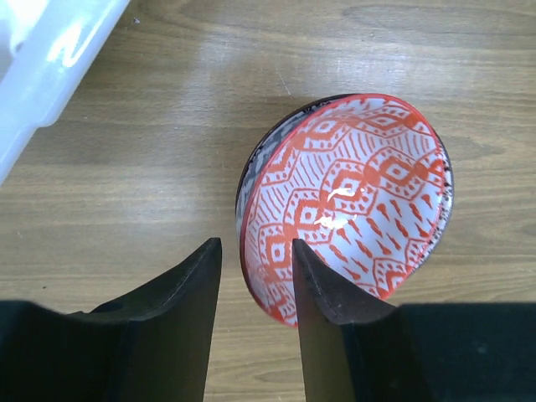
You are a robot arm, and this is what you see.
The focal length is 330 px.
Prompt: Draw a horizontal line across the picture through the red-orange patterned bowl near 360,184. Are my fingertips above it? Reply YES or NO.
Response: NO

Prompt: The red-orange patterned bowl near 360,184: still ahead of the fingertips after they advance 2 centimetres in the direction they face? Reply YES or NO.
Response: YES

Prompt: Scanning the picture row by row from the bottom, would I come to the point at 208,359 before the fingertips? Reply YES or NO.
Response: YES

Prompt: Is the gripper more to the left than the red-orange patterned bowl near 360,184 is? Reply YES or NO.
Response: YES

